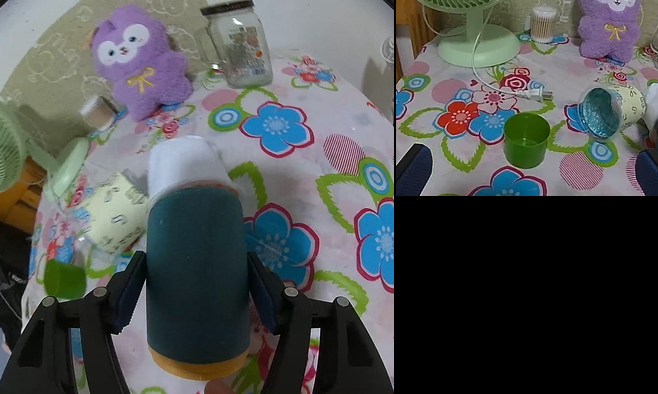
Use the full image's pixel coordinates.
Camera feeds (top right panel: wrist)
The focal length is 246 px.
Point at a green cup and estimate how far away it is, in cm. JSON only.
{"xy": [526, 138], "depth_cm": 29.6}
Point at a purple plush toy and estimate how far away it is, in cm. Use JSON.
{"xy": [611, 11], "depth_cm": 46.0}
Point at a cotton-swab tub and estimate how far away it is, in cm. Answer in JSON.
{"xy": [544, 23], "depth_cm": 52.9}
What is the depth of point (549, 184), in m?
0.26
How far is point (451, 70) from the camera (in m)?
0.43
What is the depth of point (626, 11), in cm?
46.2
